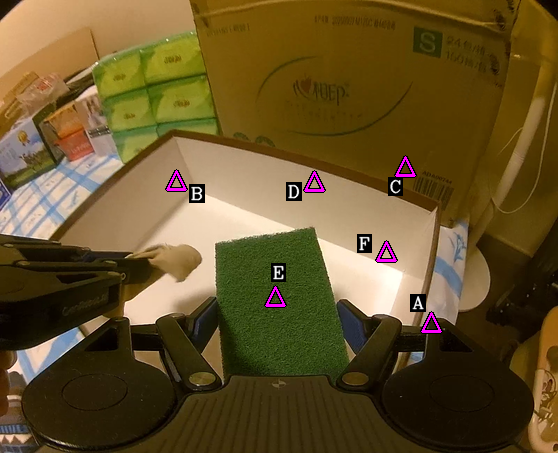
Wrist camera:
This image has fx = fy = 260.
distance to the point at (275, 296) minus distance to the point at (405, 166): -15.3 cm
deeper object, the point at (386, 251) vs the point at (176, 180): the point at (176, 180)
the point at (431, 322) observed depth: 8.0 cm
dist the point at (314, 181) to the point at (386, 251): 11.3 cm
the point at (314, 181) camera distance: 25.7 cm
